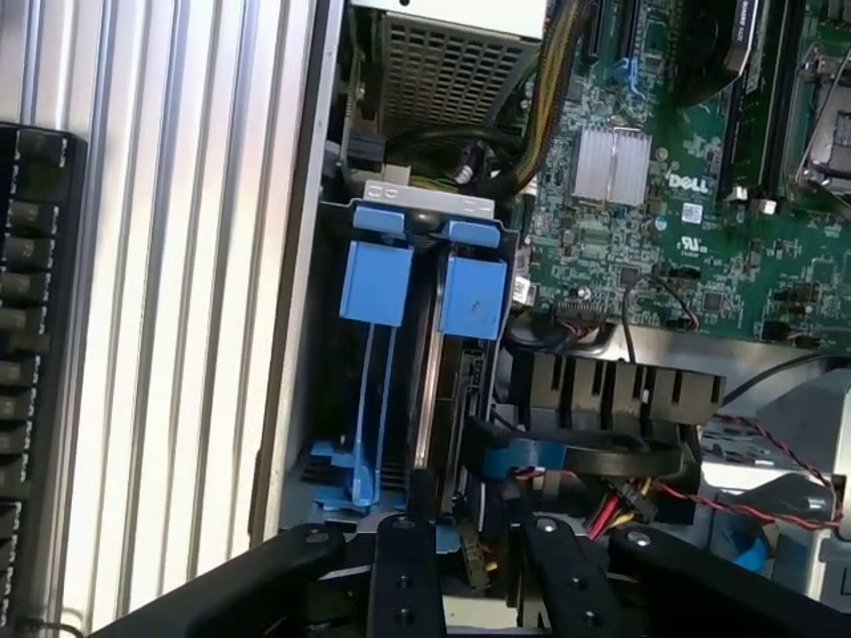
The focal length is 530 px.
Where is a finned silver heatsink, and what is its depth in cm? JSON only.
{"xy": [613, 158], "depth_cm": 31.4}
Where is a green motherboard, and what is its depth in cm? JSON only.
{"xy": [763, 273], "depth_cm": 33.6}
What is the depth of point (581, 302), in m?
0.326
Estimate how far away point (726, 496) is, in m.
0.244
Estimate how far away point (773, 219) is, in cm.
33.5
